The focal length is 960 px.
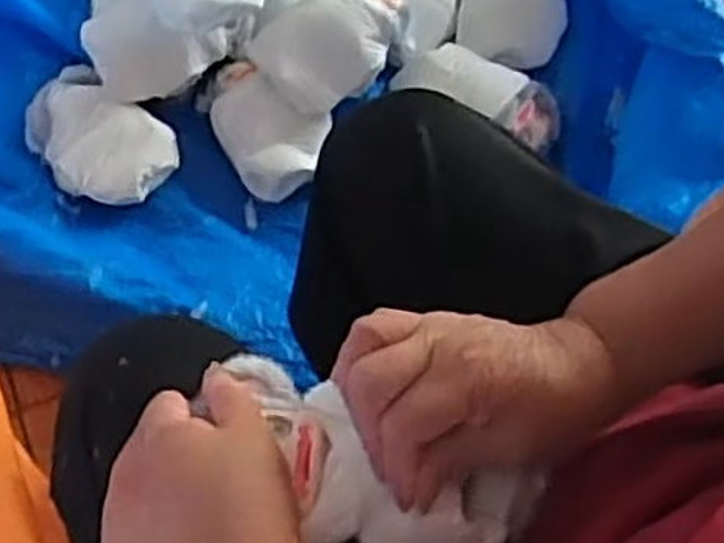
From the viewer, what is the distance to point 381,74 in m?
1.056

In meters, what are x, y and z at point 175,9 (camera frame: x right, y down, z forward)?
(-0.192, -0.268, 0.949)

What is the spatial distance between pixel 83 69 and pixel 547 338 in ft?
2.381

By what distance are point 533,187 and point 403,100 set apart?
3.96 inches

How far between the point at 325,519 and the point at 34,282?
54.5cm

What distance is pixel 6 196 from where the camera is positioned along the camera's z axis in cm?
96.4

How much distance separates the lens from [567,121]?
109.2 centimetres

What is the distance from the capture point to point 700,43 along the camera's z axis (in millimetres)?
997

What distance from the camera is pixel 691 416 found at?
483 mm

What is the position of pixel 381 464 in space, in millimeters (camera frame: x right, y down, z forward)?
(7, 88, 463)

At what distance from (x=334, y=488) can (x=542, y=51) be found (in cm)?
76.5

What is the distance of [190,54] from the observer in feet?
3.310

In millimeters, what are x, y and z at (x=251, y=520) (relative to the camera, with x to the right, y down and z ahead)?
(-49, 107, 426)

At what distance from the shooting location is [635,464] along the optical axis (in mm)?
468

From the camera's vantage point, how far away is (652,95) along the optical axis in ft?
3.421

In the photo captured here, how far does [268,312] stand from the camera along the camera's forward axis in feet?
3.023
